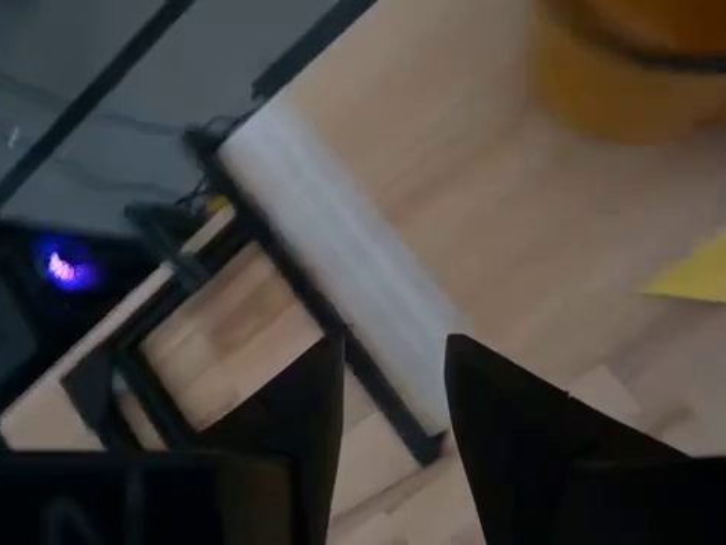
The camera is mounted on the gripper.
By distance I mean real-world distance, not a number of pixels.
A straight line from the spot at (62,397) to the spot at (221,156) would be 34.2 cm long.
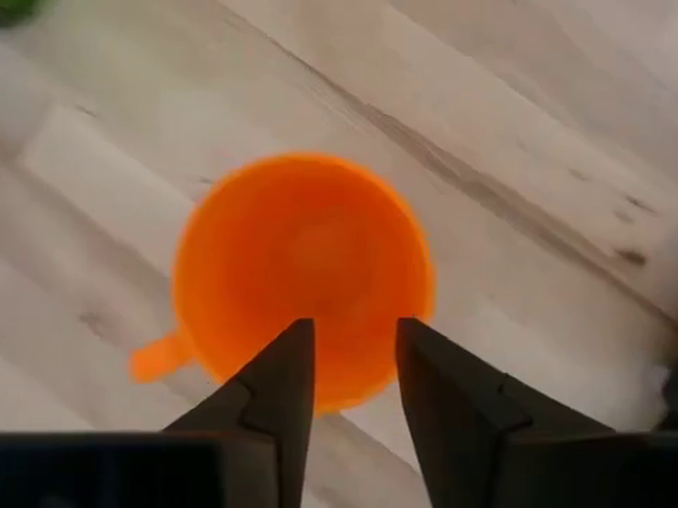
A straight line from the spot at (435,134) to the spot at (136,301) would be 18.1 cm long.
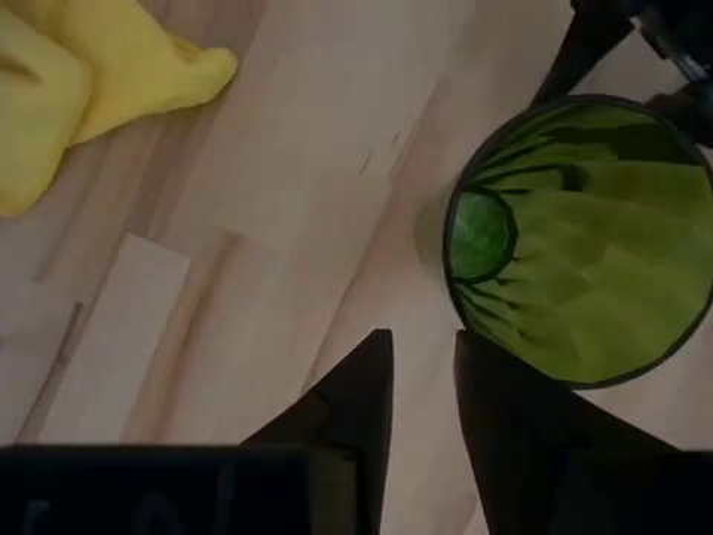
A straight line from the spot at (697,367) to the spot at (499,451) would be 35.0 cm long.
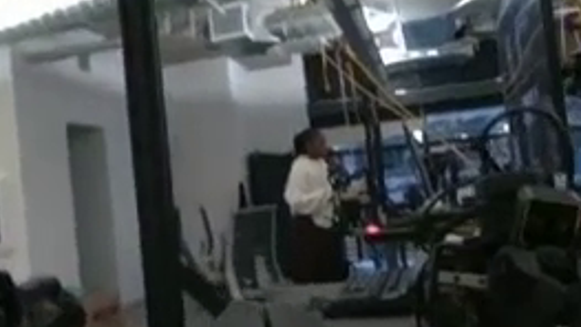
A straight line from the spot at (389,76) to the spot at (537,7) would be 416.7 cm long.
